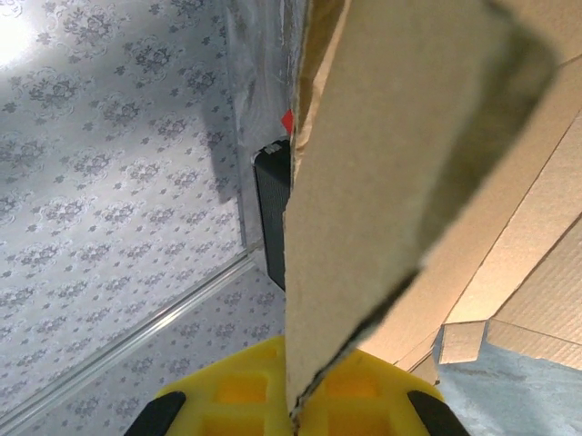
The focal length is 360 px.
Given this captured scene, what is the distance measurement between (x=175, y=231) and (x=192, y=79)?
321 millimetres

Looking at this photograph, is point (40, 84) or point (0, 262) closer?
point (40, 84)

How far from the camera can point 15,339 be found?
614 mm

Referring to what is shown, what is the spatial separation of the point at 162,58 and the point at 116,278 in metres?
0.43

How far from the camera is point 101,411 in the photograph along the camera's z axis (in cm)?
76.1

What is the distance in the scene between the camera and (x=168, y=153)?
590 mm

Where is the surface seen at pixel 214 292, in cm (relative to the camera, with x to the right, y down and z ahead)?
(-20.6, 19.5, 93.7)

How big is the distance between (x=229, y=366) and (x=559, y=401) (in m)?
0.46

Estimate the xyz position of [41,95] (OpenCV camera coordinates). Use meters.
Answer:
(-0.293, -0.143, 0.410)

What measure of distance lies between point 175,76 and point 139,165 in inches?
6.03

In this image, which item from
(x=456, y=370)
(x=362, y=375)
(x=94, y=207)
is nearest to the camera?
(x=362, y=375)

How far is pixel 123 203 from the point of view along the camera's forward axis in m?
0.59

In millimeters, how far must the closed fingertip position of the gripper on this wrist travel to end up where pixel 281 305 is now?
854

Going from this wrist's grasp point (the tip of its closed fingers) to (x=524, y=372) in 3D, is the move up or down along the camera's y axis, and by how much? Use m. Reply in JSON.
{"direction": "down", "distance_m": 0.137}

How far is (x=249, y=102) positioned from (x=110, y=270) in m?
0.41

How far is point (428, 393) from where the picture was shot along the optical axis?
0.203ft

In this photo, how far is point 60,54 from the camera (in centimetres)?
39.7

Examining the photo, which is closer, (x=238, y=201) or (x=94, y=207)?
(x=94, y=207)

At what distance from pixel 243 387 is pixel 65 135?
49.9 cm

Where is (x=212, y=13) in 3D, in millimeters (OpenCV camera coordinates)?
(-110, -283, 485)

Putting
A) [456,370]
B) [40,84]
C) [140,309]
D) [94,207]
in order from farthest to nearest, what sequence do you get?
[140,309]
[94,207]
[456,370]
[40,84]

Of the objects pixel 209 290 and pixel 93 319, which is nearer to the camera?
pixel 93 319

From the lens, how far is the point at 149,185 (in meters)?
0.61

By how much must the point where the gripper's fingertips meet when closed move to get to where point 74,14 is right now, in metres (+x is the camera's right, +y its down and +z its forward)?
(-0.238, -0.257, 0.289)

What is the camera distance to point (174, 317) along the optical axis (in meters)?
0.89

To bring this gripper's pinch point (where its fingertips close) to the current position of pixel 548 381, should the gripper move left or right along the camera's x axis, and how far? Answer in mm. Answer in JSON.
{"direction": "right", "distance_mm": 270}

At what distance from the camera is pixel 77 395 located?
2.547ft
